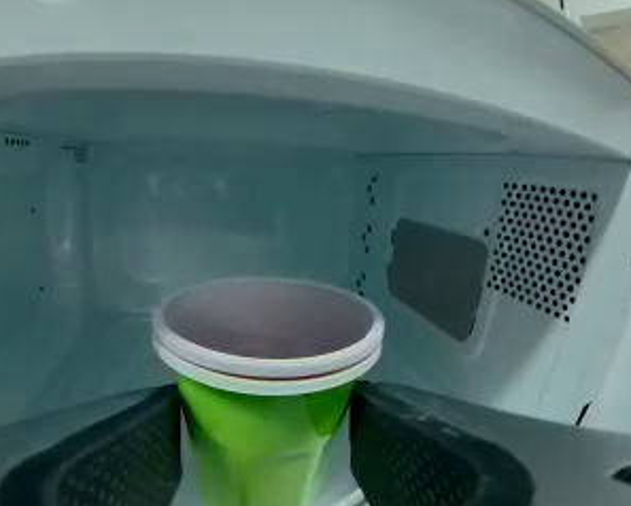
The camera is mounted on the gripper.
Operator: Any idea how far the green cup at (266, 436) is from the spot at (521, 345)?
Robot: 15.7 centimetres.
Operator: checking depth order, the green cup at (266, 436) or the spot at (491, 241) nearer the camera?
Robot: The green cup at (266, 436).
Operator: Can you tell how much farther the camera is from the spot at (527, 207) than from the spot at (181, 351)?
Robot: 9.3 centimetres.
